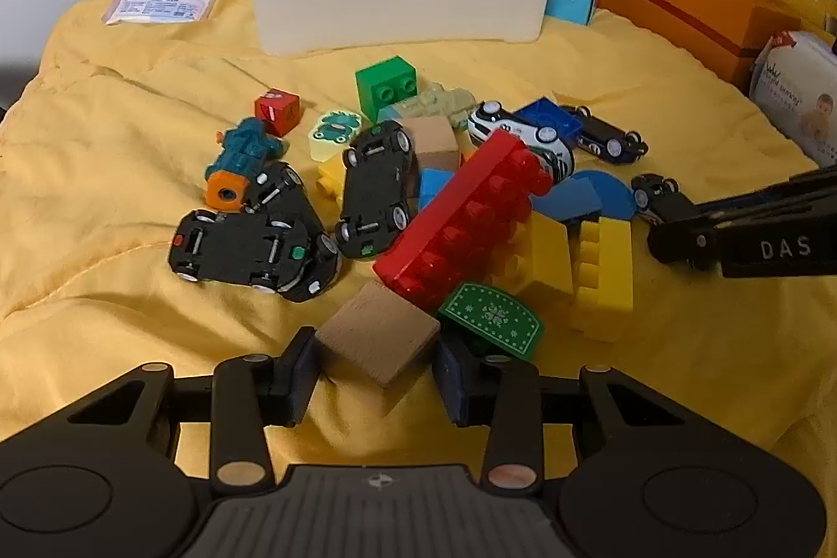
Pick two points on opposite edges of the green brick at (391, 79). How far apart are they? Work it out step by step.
Physical span ≈ 3.8 cm
Endpoints: (359, 101), (412, 66)
Span in pixels = sqrt((412 - 359)^2 + (101 - 66)^2) = 64 px
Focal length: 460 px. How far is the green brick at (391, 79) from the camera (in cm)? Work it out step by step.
Depth = focal length * physical span / span in pixels = 460 * 3.8 / 64 = 27.3 cm
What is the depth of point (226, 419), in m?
0.07
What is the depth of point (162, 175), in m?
0.23
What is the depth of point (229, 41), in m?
0.36
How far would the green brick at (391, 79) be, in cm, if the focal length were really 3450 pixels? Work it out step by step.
Depth = focal length * physical span / span in pixels = 3450 * 3.8 / 64 = 204.8 cm
